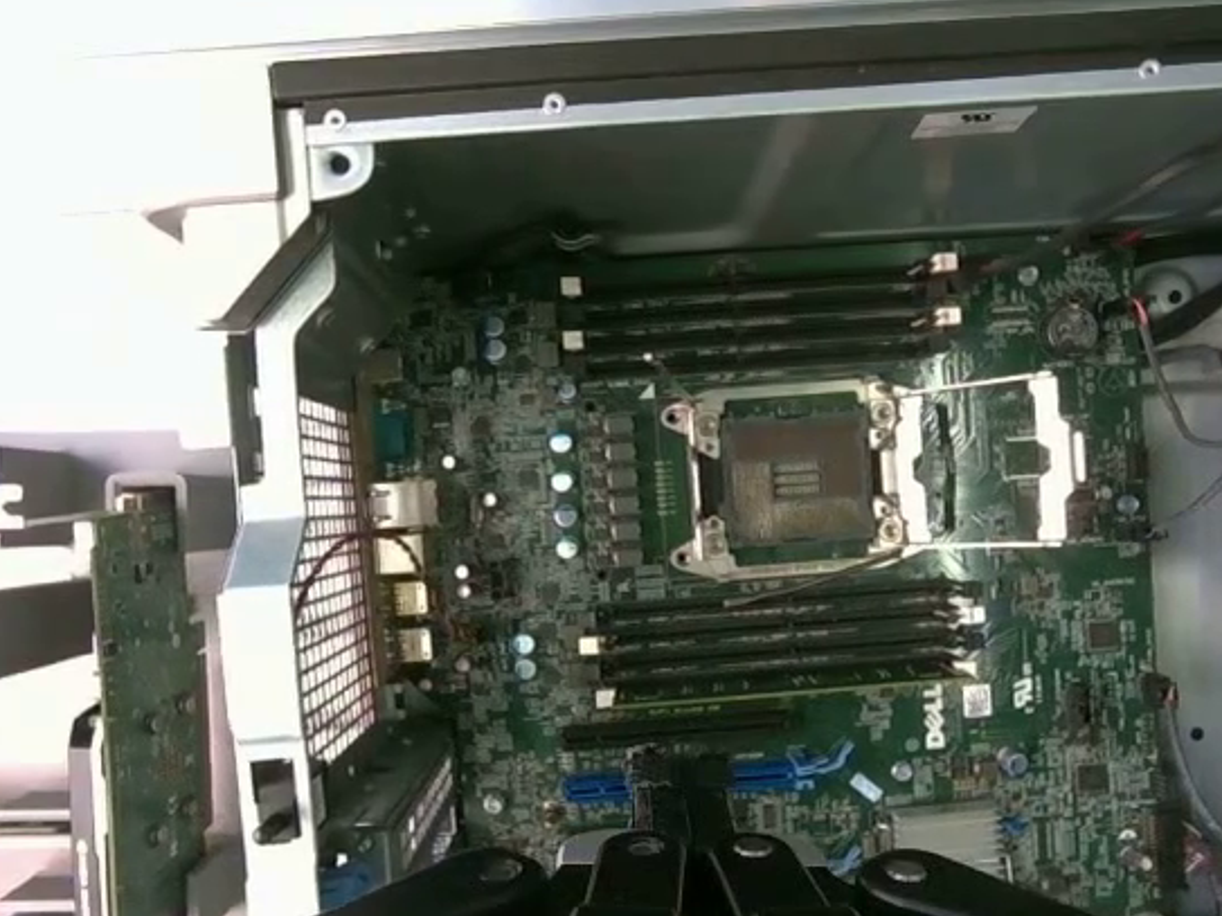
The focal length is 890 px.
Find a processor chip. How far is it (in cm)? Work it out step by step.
Position in the image: (800, 478)
Opposite edges: (724, 483), (872, 474)
Span in pixels = sqrt((872 - 724)^2 + (483 - 474)^2) = 148 px
True span ≈ 5.9 cm
Distance = focal length * true span / span in pixels = 890 * 5.9 / 148 = 35.5 cm
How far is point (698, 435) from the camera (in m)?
0.347
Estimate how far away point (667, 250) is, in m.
0.344
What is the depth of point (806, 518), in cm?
35.0
